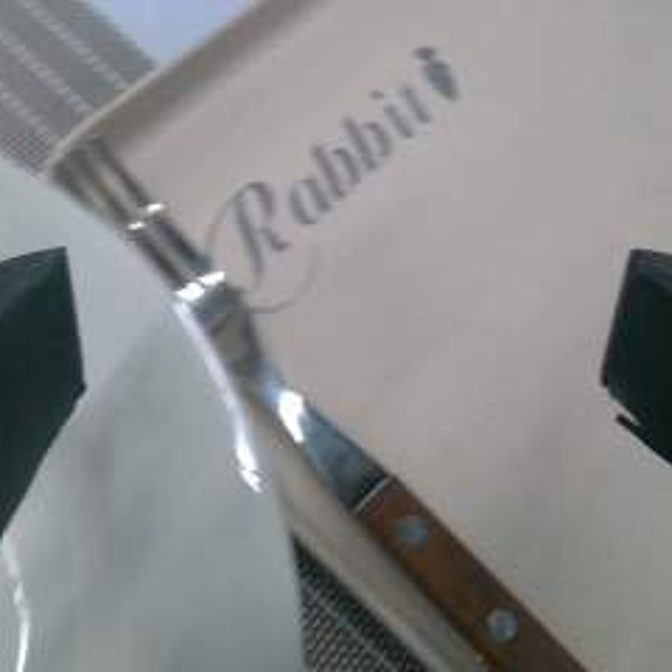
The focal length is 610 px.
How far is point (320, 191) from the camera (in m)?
0.167
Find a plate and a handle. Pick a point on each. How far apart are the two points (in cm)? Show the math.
Plate: pixel (138, 578), depth ~ 11.0 cm
Handle: pixel (513, 631), depth ~ 12.7 cm
Gap across the image ~ 7.6 cm
Depth gap = 12.7 - 11.0 = 1.7 cm
Straight-line distance = sqrt(gap across the image**2 + depth gap**2) = sqrt(7.6**2 + 1.7**2) = 7.8 cm
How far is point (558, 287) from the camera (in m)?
0.164
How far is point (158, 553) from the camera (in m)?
0.110
